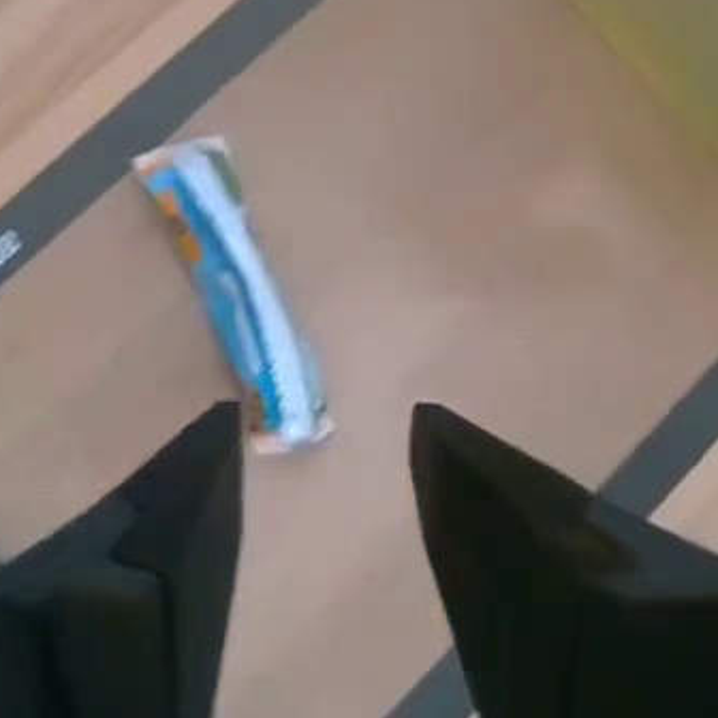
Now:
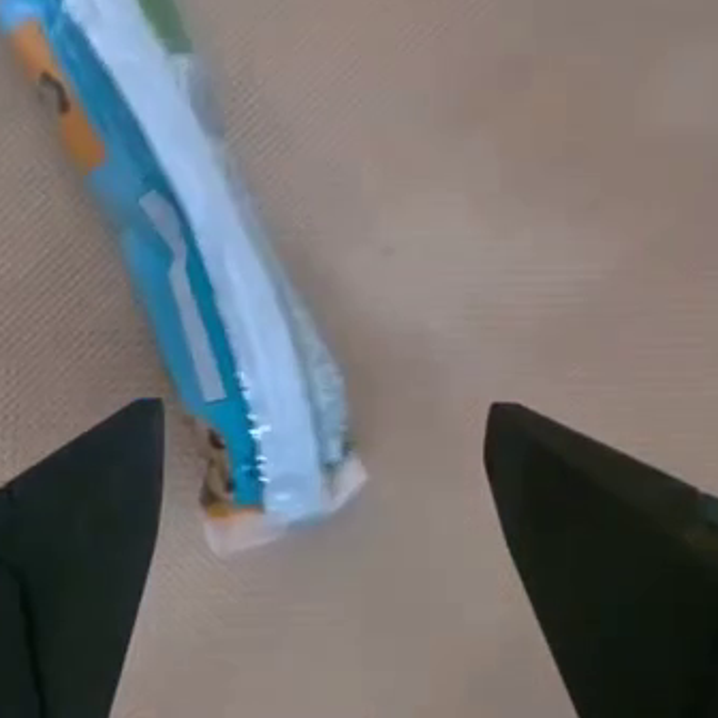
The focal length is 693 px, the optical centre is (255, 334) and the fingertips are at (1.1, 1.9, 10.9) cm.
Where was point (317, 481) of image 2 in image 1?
[308, 420]
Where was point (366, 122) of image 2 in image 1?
[332, 236]
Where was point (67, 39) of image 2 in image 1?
[186, 199]
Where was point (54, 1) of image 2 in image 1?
[179, 179]
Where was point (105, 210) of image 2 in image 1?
[198, 284]
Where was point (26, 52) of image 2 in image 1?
[164, 204]
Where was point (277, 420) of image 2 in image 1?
[288, 384]
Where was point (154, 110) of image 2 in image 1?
[229, 232]
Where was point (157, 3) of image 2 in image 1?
[230, 181]
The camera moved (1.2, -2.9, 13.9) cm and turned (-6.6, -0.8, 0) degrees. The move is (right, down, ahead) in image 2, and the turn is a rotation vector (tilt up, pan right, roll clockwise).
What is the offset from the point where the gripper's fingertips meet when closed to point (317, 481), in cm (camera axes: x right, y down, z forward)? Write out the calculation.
In image 1: (308, 420)
Lens distortion: small
Corrected for the turn = (308, 420) rotated by (6.6, 0.8, 0) degrees = (317, 340)
Shift in y = 340 - 481 = -141 px
Pixels from centre = 340 - 334 = 6 px
Depth = (focal length * move down - pixels from centre * move ahead) / shift = (693 * (-2.9) - 6 * 13.9) / (-141) = (-2009.7 - 83.4) / (-141) = -2093.1 / (-141) = 14.8 cm
Right of the camera = (x - centre x) * depth / focal length = (317 - 255) * 14.8 / 693 = 1.3 cm
Down from the camera = (y - centre y) * depth / focal length = (481 - 334) * 14.8 / 693 = 3.1 cm
From the fingertips = (right, down, depth) - fingertips = (1.3, 3.1, 14.8) - (1.1, 1.9, 10.9) = (0.2, 1.2, 3.9) cm
Between the fingers? no
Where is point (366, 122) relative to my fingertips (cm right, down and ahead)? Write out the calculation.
In image 1: (332, 236)
Lens distortion: small
Corrected for the turn = (332, 236) rotated by (6.6, 0.8, 0) degrees = (344, 153)
Shift in y = 153 - 122 = 31 px
Pixels from centre = 153 - 334 = -181 px
Depth = (focal length * move down - pixels from centre * move ahead) / shift = (693 * (-2.9) - (-181) * 13.9) / 31 = (-2009.7 - (-2515.9)) / 31 = 506.2 / 31 = 16.3 cm
Right of the camera = (x - centre x) * depth / focal length = (366 - 255) * 16.3 / 693 = 2.6 cm
Down from the camera = (y - centre y) * depth / focal length = (122 - 334) * 16.3 / 693 = -5.0 cm
From the fingertips = (right, down, depth) - fingertips = (2.6, -5.0, 16.3) - (1.1, 1.9, 10.9) = (1.5, -6.9, 5.4) cm
Between the fingers? no
